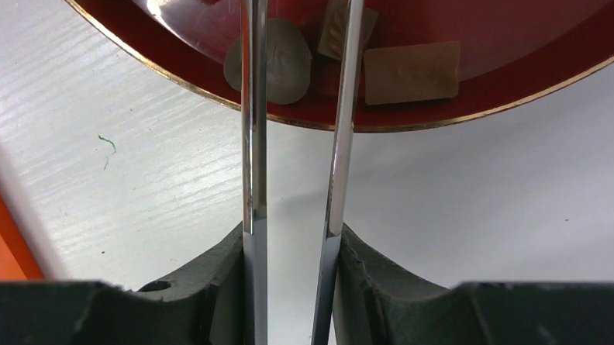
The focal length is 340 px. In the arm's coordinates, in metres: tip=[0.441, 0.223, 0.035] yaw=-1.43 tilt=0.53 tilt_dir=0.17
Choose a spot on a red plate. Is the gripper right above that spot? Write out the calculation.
Red plate: at (537, 41)
Going straight down, the gripper lands at: (292, 200)
Offset right in the picture ~ 0.100 m
Offset up in the picture ~ 0.075 m
Picture right, in the arm's axes = (cos(yaw), sin(yaw)) = (cos(-1.43), sin(-1.43)) = (0.140, -0.990)
Picture up, in the arm's axes = (-sin(yaw), cos(yaw)) = (0.990, 0.140)
Move = offset right * picture right + offset up * picture up = 0.100 * (0.140, -0.990) + 0.075 * (0.990, 0.140) = (0.088, -0.089) m
Goal = tip + move = (0.441, 0.223) + (0.088, -0.089) = (0.529, 0.134) m
Length of the move = sqrt(0.088**2 + (-0.089)**2) = 0.125 m
Lined up (within 0.02 m)? 0.125 >= 0.02, so no
